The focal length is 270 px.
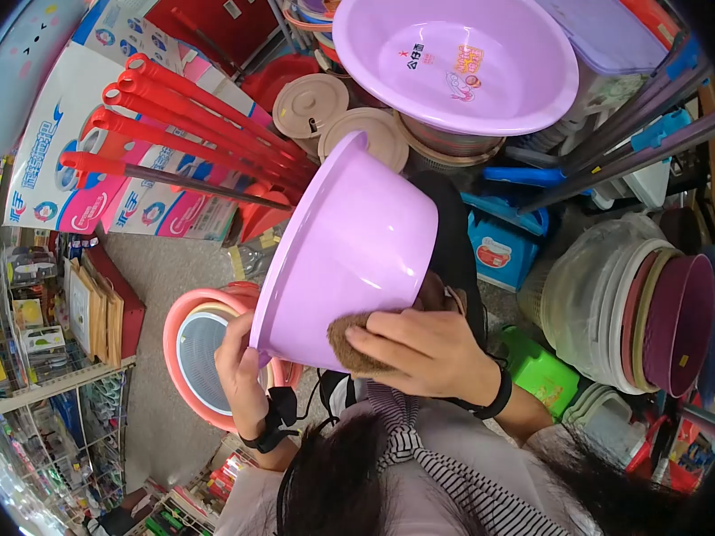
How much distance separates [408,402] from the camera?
12.47 inches

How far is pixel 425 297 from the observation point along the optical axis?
0.307m

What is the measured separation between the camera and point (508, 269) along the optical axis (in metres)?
0.766

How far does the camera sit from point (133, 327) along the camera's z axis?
3.080 feet

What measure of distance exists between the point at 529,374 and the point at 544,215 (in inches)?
17.75

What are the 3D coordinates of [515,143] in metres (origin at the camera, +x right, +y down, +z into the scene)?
(0.399, -0.307, 0.551)

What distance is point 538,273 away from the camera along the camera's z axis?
668 millimetres

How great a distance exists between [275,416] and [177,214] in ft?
2.019

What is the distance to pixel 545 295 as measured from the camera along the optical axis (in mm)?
514

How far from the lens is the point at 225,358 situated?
0.218 metres

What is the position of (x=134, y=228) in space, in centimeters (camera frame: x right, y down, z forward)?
(-56.3, -9.9, 51.8)

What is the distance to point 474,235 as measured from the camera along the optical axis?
774 mm

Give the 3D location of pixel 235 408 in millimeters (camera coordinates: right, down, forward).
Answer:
(-120, 141, 227)

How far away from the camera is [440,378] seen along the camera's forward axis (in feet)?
0.626

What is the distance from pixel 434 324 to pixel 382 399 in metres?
0.177

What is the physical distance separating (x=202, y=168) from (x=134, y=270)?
2.848 ft

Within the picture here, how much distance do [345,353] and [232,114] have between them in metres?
0.401
